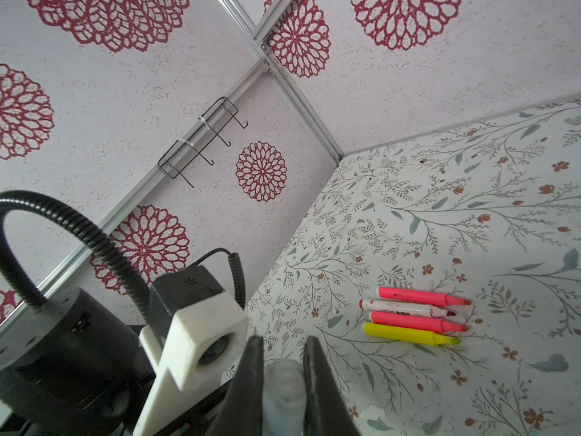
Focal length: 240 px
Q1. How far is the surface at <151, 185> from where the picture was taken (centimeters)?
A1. 55.8 centimeters

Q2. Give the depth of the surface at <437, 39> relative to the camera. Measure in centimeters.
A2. 46.4 centimeters

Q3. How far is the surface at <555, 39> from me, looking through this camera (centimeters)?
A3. 38.1 centimeters

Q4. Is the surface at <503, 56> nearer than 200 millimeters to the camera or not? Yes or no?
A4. No

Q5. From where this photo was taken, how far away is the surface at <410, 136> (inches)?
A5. 25.6 inches

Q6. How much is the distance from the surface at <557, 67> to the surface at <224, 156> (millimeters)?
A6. 679 millimeters

